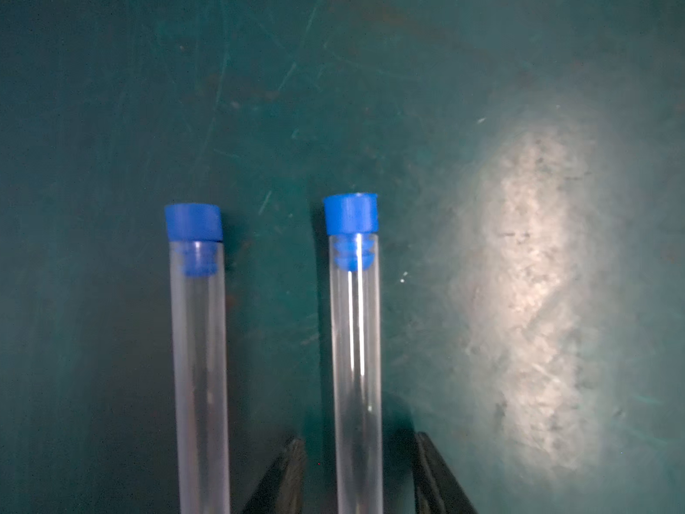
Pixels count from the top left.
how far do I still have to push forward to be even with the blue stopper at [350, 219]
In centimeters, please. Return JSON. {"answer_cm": 1.9}
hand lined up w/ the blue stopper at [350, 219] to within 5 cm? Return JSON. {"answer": false}
